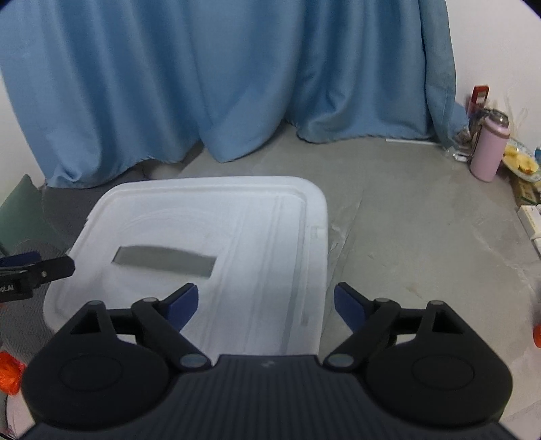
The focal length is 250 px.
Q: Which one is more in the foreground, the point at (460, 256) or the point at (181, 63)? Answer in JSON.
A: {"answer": "point at (460, 256)"}
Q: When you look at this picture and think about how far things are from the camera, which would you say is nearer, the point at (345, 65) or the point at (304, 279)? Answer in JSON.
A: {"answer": "point at (304, 279)"}
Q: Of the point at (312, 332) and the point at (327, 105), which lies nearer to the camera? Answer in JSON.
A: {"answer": "point at (312, 332)"}
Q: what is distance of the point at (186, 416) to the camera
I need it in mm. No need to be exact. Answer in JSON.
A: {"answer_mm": 37}
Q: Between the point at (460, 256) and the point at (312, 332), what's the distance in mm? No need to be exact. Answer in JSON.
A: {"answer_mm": 378}
